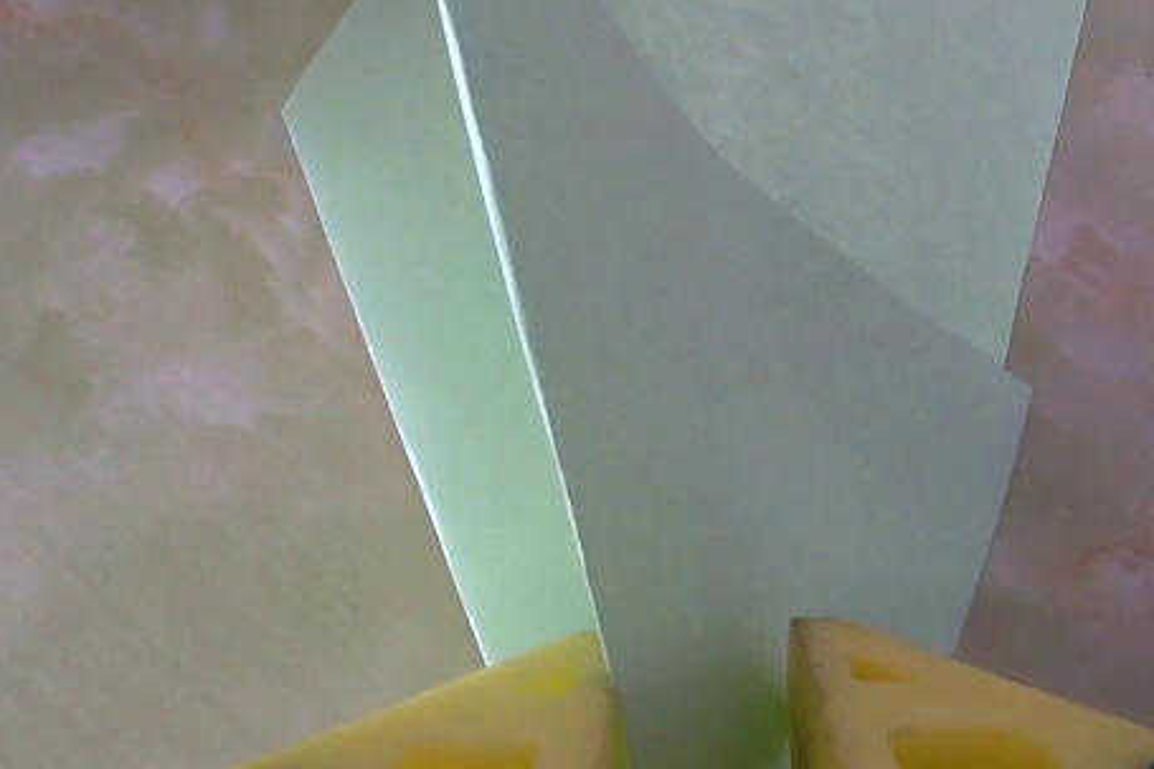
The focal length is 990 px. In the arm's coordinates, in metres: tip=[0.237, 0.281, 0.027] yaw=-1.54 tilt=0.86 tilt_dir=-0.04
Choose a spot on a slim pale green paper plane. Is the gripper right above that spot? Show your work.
Slim pale green paper plane: at (678, 237)
Going straight down, the gripper lands at: (710, 672)
Offset right in the image ≈ -0.003 m
Offset up in the image ≈ 0.047 m
Image right, in the arm's axes = (cos(yaw), sin(yaw)) = (cos(-1.54), sin(-1.54)) = (0.031, -1.000)
Image up, in the arm's axes = (-sin(yaw), cos(yaw)) = (1.000, 0.031)
Move = offset right · image right + offset up · image up = -0.003 · (0.031, -1.000) + 0.047 · (1.000, 0.031) = (0.047, 0.004) m
New position = tip + move = (0.237, 0.281) + (0.047, 0.004) = (0.284, 0.285) m
Length of the move = √(0.047² + 0.004²) = 0.047 m
Lined up (within 0.02 m)? 0.047 ≥ 0.02, so no
